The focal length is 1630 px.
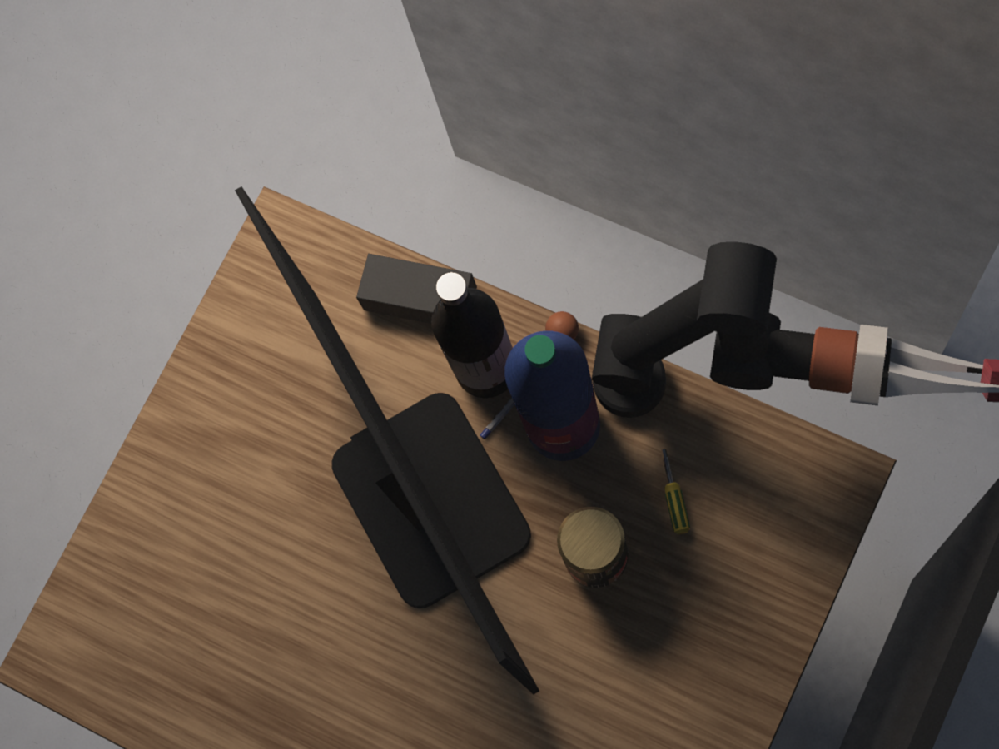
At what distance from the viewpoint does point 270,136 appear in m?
2.820

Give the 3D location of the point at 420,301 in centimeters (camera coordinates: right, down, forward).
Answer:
(-9.3, -8.7, 193.6)

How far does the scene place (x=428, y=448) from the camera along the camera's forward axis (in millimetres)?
1928

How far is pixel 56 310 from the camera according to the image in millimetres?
2776

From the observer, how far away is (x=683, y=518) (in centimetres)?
186.2

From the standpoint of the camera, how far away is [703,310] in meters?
1.518

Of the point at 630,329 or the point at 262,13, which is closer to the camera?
the point at 630,329

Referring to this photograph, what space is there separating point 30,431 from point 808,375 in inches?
59.58

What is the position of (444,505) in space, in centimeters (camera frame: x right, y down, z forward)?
(-6.5, 15.3, 190.7)

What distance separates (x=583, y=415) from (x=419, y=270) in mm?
306

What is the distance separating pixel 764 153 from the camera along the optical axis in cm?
216.5

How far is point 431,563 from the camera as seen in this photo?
6.200 feet

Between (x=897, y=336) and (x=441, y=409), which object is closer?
(x=441, y=409)

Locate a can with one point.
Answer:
[593,547]

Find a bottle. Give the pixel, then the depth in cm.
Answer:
(471, 336), 174.9 cm

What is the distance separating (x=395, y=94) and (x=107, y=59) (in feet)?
1.733

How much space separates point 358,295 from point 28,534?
100.9cm

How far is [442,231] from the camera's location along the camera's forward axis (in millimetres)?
2736

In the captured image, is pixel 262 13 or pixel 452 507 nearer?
pixel 452 507
